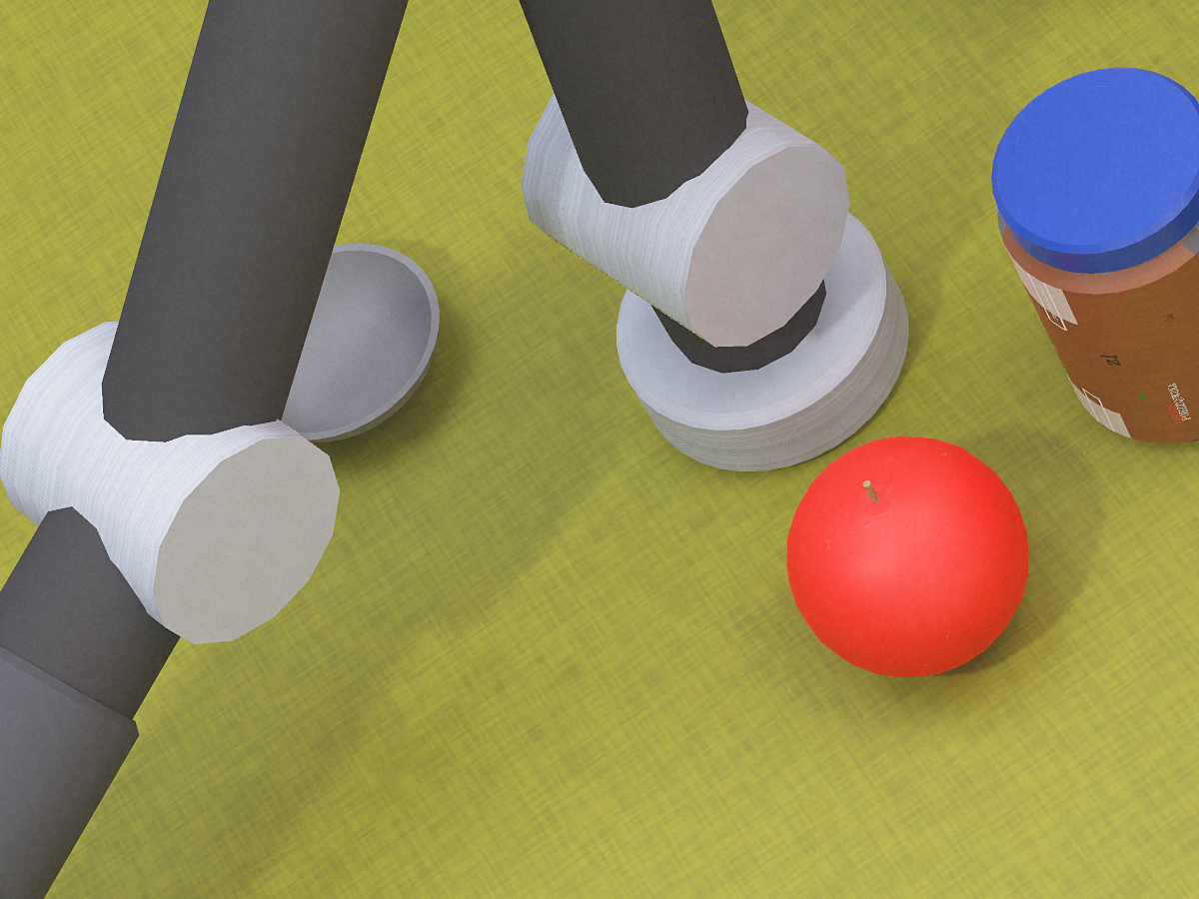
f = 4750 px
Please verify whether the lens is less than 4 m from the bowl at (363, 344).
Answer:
yes
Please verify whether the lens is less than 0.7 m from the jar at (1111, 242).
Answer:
no
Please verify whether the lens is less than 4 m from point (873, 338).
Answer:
yes
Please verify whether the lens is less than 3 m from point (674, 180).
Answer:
yes
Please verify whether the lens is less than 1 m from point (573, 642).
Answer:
no
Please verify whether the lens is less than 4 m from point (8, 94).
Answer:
yes
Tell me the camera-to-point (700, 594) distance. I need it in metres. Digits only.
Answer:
1.59
